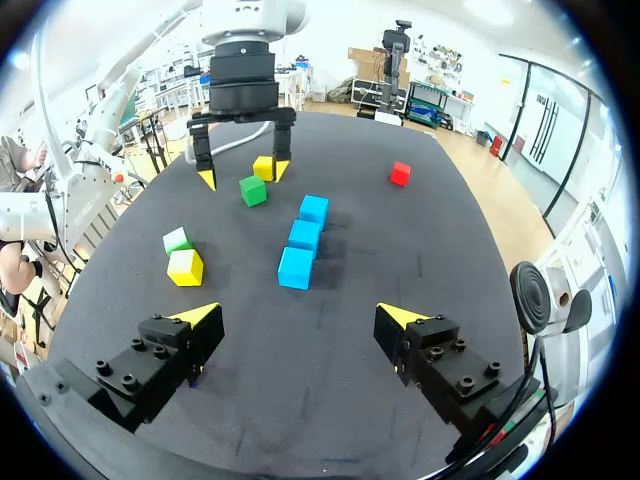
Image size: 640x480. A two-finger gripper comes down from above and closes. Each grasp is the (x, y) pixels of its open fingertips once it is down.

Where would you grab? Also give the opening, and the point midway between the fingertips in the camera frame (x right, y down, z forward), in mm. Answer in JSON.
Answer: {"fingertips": [[237, 201], [269, 188]], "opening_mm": 53, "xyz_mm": [-77, -55, 303]}

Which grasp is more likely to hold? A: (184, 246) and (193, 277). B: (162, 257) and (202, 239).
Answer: B

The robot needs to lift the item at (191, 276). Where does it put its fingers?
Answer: [[164, 263], [210, 264]]

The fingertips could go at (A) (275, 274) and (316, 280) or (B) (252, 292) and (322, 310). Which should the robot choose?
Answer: A

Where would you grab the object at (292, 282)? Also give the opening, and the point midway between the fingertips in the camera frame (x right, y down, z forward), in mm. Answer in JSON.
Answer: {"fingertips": [[272, 269], [321, 277]], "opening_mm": 52, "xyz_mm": [-10, 43, 218]}

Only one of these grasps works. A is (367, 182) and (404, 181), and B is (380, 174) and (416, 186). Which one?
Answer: B

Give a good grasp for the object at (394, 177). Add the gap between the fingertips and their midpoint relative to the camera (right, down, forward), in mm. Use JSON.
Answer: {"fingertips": [[386, 172], [411, 182]], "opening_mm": 51, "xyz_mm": [169, -100, 350]}

